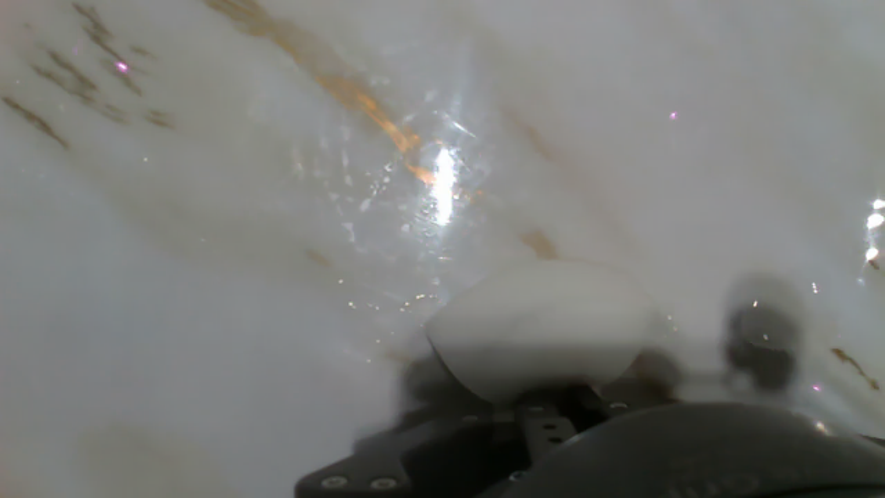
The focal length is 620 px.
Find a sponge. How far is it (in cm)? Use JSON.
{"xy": [544, 329], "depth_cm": 19.3}
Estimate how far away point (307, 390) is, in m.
0.214
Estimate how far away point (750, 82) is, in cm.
22.2
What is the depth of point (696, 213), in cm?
22.0
